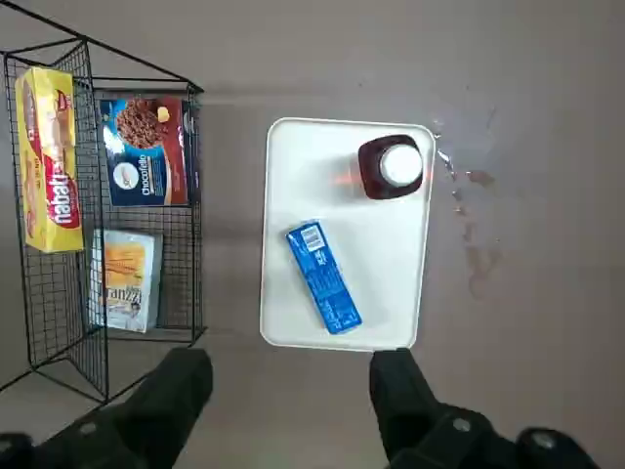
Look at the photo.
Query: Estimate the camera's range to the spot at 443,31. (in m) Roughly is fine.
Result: About 0.57 metres from the camera.
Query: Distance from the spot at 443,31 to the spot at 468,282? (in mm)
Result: 400 millimetres or so.
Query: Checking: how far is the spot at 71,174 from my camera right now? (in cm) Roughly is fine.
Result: The spot at 71,174 sits about 42 centimetres away.
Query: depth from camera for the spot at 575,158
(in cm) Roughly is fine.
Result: About 60 centimetres.
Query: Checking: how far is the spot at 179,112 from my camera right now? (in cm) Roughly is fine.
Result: It's 54 centimetres away.
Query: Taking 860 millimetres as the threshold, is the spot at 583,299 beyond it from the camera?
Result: no
